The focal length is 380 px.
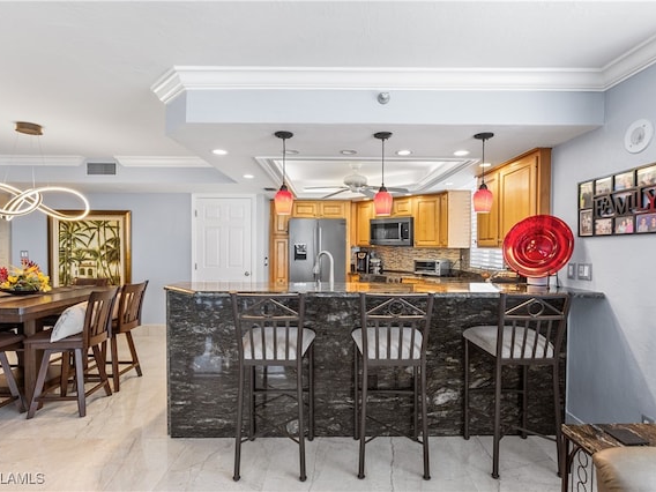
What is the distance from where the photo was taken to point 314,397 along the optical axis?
257 cm

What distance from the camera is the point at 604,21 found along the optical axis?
5.89 ft

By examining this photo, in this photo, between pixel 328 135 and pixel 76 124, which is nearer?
pixel 328 135

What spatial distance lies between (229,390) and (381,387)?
1.04 meters

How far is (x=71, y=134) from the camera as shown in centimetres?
368

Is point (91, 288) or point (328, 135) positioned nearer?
point (328, 135)

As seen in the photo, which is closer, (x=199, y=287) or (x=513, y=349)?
(x=513, y=349)

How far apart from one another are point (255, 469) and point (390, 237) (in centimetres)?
379

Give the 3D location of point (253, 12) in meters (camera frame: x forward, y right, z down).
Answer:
(1.77, -0.34, -1.08)

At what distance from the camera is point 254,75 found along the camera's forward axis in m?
2.35

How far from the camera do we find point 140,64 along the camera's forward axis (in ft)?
7.38

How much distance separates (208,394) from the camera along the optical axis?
2589mm

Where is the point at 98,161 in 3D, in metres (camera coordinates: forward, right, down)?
(4.70, -2.81, -1.04)

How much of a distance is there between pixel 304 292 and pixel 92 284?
11.6 ft

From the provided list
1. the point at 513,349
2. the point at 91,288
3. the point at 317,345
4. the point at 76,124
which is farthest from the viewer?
the point at 91,288

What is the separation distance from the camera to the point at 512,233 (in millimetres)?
2834

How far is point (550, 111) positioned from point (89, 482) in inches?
136

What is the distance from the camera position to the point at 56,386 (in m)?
3.32

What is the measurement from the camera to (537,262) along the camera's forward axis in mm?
2694

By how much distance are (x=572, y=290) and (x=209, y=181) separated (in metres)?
3.94

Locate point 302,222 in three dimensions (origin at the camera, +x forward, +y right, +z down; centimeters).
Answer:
(577, -39, -36)

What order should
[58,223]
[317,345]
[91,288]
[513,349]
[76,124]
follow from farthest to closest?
[58,223] > [91,288] > [76,124] > [317,345] > [513,349]

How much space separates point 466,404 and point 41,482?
2540mm
